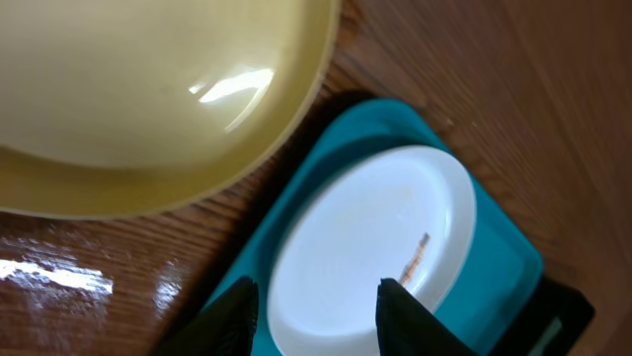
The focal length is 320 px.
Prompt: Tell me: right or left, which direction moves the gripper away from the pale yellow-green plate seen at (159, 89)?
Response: right

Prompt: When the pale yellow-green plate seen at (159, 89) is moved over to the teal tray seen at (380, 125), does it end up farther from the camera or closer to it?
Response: farther

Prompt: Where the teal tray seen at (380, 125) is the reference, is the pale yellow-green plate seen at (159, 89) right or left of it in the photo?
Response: left

